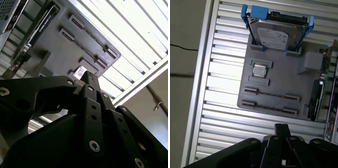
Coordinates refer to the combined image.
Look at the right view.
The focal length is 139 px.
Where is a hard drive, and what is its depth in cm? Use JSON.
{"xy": [277, 33], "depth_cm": 25.8}
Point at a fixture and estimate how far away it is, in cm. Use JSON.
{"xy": [299, 84], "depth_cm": 36.7}
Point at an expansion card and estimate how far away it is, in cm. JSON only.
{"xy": [315, 99], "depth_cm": 30.0}
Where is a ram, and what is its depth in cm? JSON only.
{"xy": [270, 94], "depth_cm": 36.8}
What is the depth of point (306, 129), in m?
0.376
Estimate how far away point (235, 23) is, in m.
0.375
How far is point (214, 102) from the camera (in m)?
0.380
